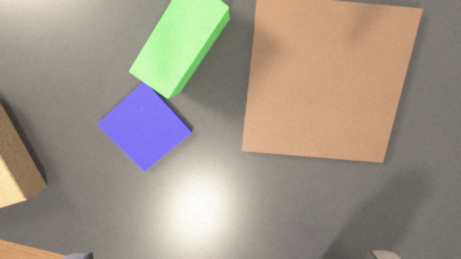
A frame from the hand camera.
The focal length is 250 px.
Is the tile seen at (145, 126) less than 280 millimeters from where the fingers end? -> yes
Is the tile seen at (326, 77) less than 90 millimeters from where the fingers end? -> no
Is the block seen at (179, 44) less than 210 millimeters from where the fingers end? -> yes
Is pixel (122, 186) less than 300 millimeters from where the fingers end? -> yes
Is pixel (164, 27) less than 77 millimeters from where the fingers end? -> no
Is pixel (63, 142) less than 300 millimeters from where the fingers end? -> yes
